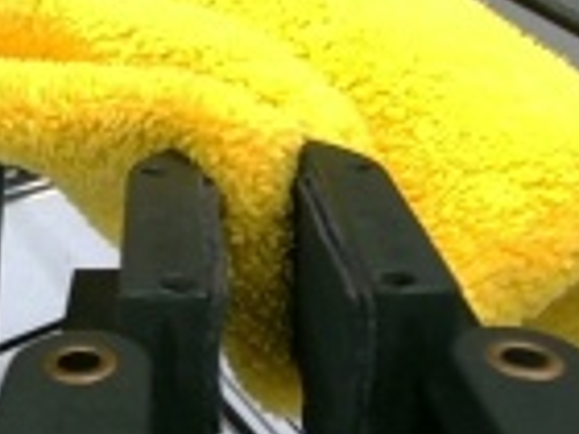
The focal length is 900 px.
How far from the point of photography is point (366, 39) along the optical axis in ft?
0.48

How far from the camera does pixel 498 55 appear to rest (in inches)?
5.19

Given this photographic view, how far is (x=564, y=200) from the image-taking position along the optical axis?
0.348ft

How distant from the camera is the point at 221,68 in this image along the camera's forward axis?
0.393ft

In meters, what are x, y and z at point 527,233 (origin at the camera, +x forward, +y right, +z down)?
(0.106, 0.026, 0.002)

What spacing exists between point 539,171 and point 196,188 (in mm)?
40

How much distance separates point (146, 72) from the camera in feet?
0.41

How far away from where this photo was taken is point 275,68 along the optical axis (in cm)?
11.9

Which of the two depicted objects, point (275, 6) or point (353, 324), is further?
point (275, 6)

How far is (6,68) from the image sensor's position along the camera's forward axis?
0.14 m

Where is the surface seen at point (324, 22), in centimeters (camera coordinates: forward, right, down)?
(14.8, 0.5, -3.2)

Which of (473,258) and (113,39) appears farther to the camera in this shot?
(113,39)

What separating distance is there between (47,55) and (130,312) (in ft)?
0.28

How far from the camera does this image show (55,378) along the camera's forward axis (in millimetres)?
64

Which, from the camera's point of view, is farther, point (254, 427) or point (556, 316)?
point (254, 427)

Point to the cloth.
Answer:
[229,18]

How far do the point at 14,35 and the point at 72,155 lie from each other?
0.108 ft

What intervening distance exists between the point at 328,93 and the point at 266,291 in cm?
2.8
